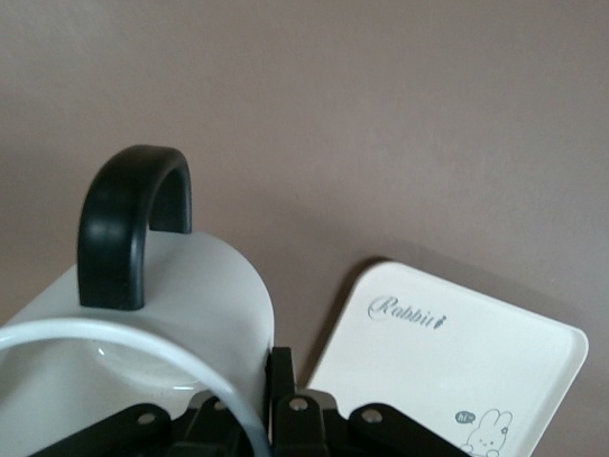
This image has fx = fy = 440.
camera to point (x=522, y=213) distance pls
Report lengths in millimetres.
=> 434 mm.
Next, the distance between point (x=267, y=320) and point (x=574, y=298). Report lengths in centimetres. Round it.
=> 45 cm.
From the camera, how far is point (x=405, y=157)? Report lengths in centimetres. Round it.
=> 39 cm.
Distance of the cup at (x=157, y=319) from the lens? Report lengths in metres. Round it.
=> 0.11 m.
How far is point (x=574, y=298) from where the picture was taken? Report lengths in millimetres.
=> 480 mm.
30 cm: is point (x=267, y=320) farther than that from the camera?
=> No.
